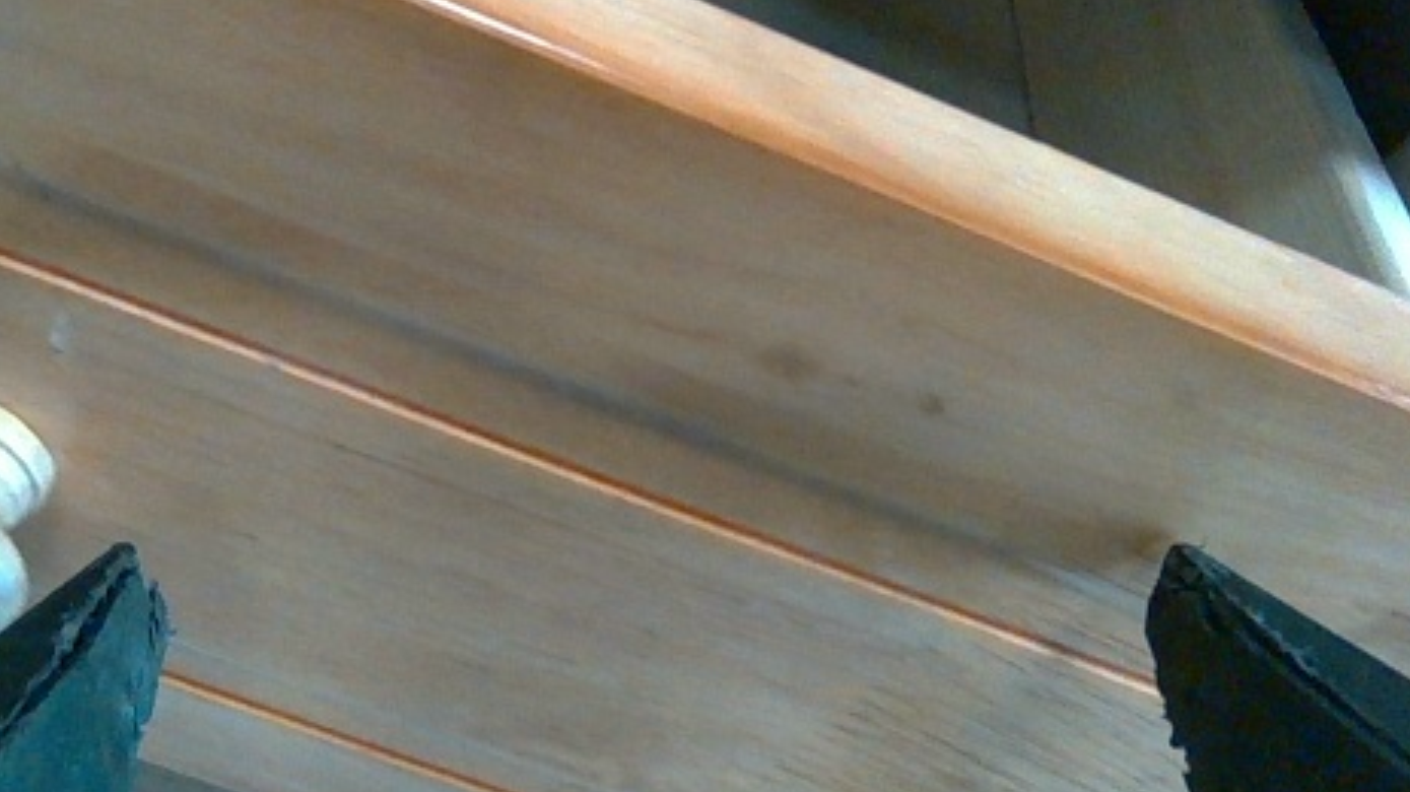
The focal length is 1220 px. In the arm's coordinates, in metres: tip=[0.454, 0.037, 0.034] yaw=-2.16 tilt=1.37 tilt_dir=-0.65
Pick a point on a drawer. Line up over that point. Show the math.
Drawer: at (619, 415)
Going straight down, the gripper lands at: (623, 576)
Gap right in the picture ≈ -0.004 m
Gap up in the picture ≈ 0.007 m
Picture right, in the arm's axes = (cos(yaw), sin(yaw)) = (cos(-2.16), sin(-2.16)) = (-0.556, -0.831)
Picture up, in the arm's axes = (-sin(yaw), cos(yaw)) = (0.831, -0.556)
Move = gap right * picture right + gap up * picture up = -0.004 * (-0.556, -0.831) + 0.007 * (0.831, -0.556) = (0.008, -0.001) m
New position = tip + move = (0.454, 0.037) + (0.008, -0.001) = (0.462, 0.036) m
Distance to move = sqrt(0.008^2 + (-0.001)^2) = 0.008 m
Lined up before the move (within 0.02 m)? 0.008 < 0.02, so yes
